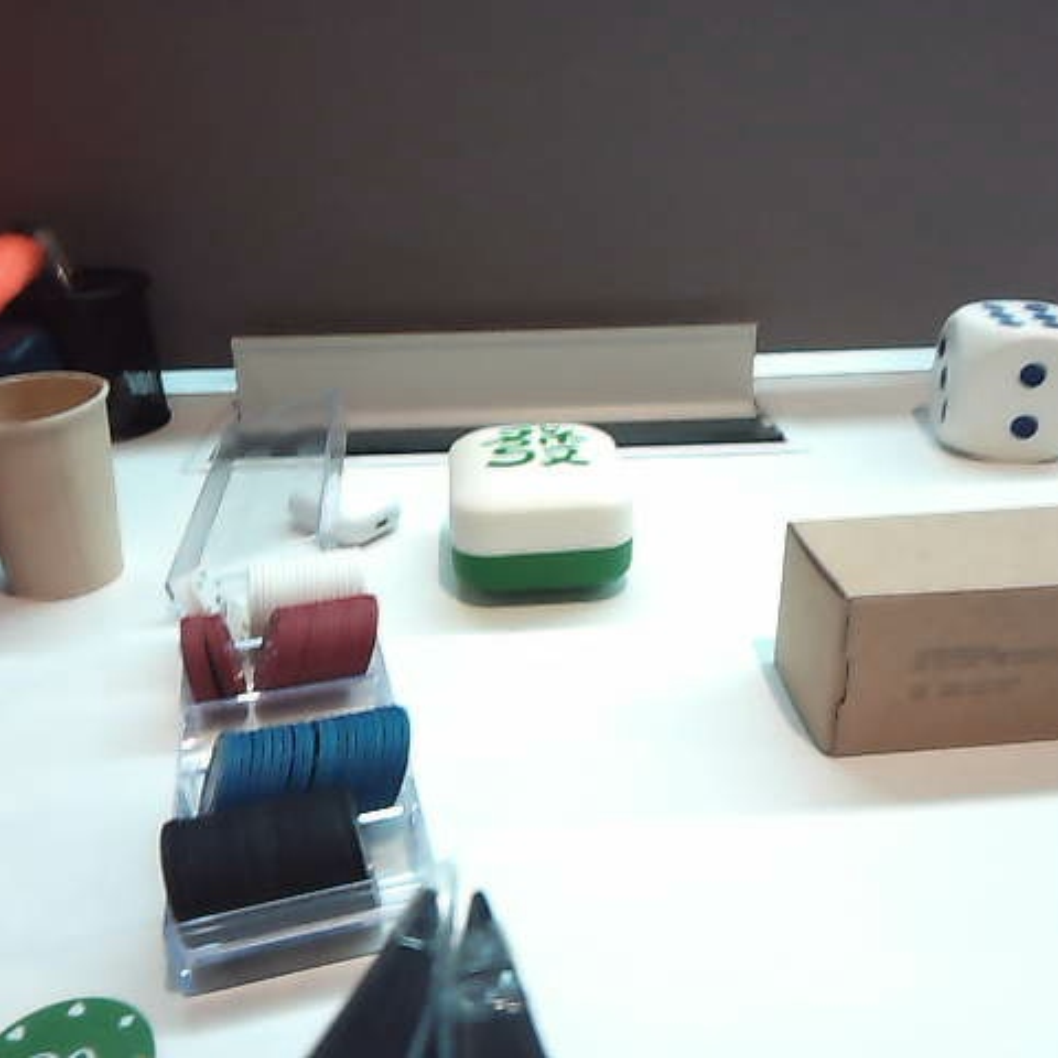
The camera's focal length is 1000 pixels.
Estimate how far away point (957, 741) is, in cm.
37.1
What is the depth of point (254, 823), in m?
0.29
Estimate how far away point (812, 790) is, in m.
0.35
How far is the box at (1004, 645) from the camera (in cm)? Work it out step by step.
True size ≈ 9.0 cm
Edges: (997, 510), (1010, 744)
Apparent size = sqrt((1010 - 997)^2 + (744 - 510)^2) = 234 px
Depth = focal length * true size / apparent size = 1000 * 9.0 / 234 = 38.5 cm
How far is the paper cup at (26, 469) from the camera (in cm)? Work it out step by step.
True size ≈ 10.9 cm
Edges: (17, 376), (40, 599)
Apparent size = sqrt((40 - 17)^2 + (599 - 376)^2) = 224 px
Depth = focal length * true size / apparent size = 1000 * 10.9 / 224 = 48.7 cm
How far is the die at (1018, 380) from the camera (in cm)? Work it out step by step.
True size ≈ 10.1 cm
Edges: (1018, 300), (1018, 461)
Apparent size = 461 - 300 = 161 px
Depth = focal length * true size / apparent size = 1000 * 10.1 / 161 = 62.7 cm
